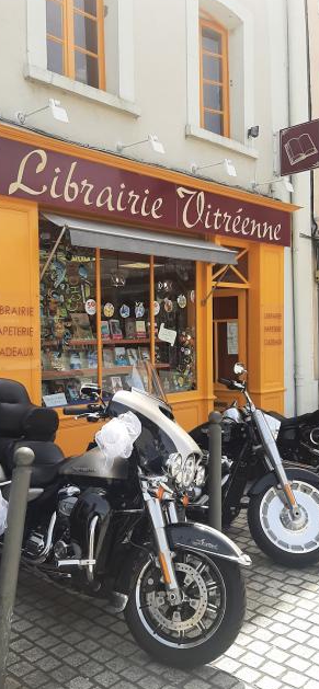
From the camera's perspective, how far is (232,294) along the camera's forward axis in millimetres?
8526

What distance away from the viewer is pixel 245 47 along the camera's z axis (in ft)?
26.5

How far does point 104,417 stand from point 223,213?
5.11 metres

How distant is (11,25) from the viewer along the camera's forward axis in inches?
214

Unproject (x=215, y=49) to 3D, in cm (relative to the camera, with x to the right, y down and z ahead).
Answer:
(76, -401, 812)

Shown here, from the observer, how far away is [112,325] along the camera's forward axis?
22.5 feet

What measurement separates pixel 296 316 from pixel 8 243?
4935 millimetres

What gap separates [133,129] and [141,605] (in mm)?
5230

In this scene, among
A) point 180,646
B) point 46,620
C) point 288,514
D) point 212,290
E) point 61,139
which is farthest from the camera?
point 212,290

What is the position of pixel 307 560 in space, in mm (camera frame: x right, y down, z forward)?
(996, 1453, 4006)

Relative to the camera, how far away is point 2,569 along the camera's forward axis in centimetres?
246

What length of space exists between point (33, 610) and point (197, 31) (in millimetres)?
6718

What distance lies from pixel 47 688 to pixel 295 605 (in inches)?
62.5

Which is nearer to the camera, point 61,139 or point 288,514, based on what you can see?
point 288,514

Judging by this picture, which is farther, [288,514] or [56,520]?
[288,514]

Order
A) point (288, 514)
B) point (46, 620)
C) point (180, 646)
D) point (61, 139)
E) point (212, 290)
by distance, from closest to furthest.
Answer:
point (180, 646), point (46, 620), point (288, 514), point (61, 139), point (212, 290)

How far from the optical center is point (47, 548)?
124 inches

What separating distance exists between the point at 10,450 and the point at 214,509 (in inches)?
51.4

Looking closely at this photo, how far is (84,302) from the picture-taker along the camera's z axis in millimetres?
6527

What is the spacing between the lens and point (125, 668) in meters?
2.90

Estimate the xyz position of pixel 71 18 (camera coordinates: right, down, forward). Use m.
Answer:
(-0.92, -3.43, 6.26)

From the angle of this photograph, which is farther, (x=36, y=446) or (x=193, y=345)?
(x=193, y=345)

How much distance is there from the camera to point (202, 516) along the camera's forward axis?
4.18 meters
